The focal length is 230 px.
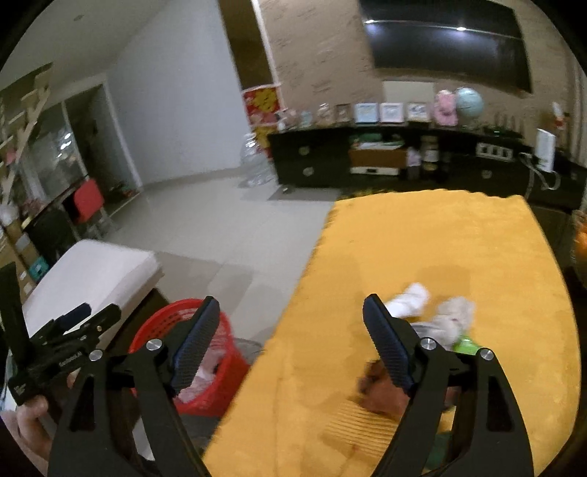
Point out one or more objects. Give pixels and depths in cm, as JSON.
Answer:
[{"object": "yellow tablecloth", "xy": [459, 239], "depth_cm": 35.1}]

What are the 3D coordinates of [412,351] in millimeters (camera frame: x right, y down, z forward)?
(45, 41, 69)

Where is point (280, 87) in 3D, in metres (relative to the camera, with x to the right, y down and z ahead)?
(-0.090, -1.205, 1.480)

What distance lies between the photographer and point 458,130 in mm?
851

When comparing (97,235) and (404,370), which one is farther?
(97,235)

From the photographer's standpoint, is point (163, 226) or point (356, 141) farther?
point (163, 226)

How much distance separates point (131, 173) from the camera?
289.2 cm

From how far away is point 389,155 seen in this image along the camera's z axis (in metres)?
1.166

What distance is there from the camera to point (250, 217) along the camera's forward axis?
142.4 cm

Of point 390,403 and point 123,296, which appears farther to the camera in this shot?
point 123,296

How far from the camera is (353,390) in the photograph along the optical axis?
207 millimetres

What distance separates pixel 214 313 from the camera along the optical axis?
0.106 metres

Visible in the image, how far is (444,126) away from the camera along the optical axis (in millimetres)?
902

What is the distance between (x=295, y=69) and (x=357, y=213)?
4.942 ft

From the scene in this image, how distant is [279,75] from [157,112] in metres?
1.650

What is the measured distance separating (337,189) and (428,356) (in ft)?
4.829

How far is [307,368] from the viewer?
9.53 inches

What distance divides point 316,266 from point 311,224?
836 mm
